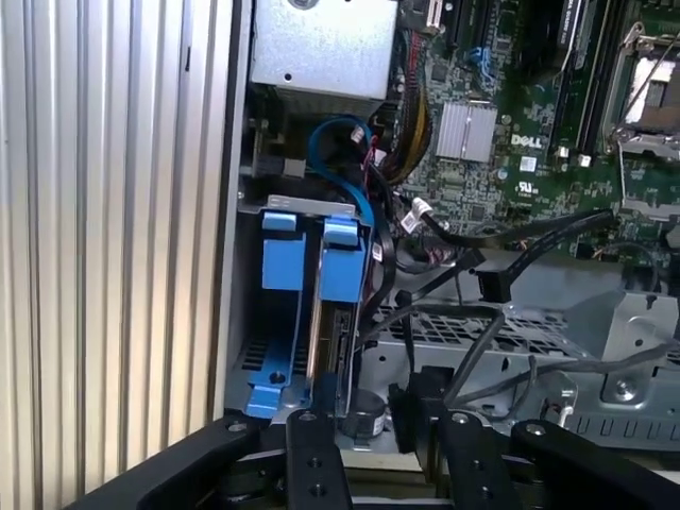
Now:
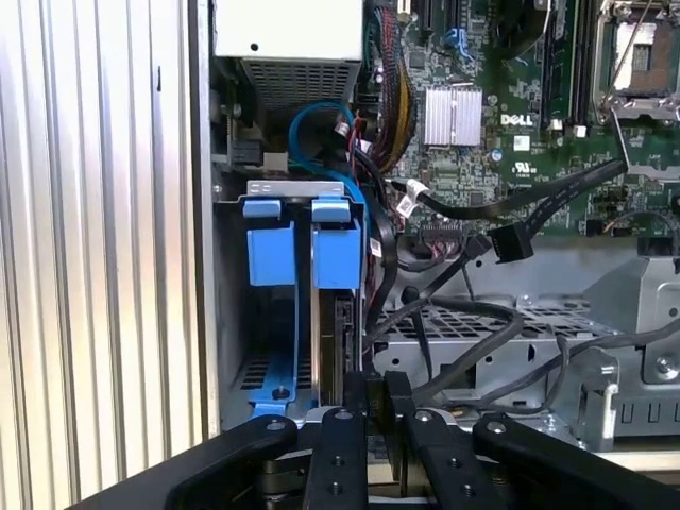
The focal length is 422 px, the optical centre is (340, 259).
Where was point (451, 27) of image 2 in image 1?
[476, 45]
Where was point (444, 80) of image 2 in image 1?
[463, 95]
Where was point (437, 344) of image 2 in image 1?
[421, 348]
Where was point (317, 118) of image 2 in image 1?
[336, 130]
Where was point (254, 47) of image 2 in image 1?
[288, 77]
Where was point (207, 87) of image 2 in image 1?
[242, 111]
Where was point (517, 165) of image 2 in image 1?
[521, 184]
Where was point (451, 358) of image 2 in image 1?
[432, 361]
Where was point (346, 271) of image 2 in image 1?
[348, 286]
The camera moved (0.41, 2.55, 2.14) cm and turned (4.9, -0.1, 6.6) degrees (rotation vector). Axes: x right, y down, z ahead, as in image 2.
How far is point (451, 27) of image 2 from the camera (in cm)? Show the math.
In image 1: (476, 45)
Lens distortion: small
With the camera's turn undone = (476, 45) rotated by (-4.9, 0.1, -6.6) degrees = (449, 75)
Parallax in y = 75 - 27 = 48 px
Pixels from centre = 75 - 259 = -184 px
Depth = (focal length * move down - pixels from centre * move ahead) / parallax = (422 * 2.55 - (-184) * 2.14) / 48 = (1076.1 - (-393.76)) / 48 = 1469.86 / 48 = 30.6 cm
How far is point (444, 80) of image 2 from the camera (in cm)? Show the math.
In image 1: (463, 95)
Lens distortion: small
With the camera's turn undone = (463, 95) rotated by (-4.9, 0.1, -6.6) degrees = (443, 123)
Parallax in y = 123 - 80 = 43 px
Pixels from centre = 123 - 259 = -136 px
Depth = (focal length * move down - pixels from centre * move ahead) / parallax = (422 * 2.55 - (-136) * 2.14) / 43 = (1076.1 - (-291.04)) / 43 = 1367.14 / 43 = 31.8 cm
